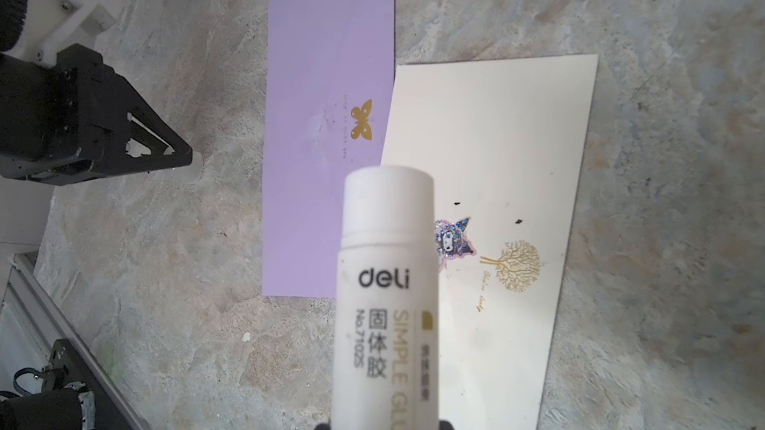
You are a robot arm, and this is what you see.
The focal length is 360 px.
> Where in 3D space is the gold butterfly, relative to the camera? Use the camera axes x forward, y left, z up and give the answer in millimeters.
[245, 9, 80]
